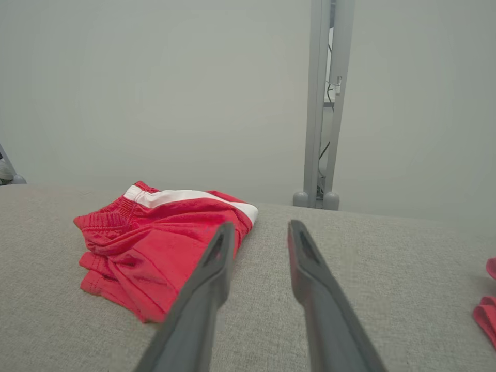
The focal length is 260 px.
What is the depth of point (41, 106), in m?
0.683
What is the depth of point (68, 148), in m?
0.738
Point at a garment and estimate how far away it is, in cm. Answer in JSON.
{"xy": [148, 234], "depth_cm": 22.7}
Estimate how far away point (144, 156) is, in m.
0.693
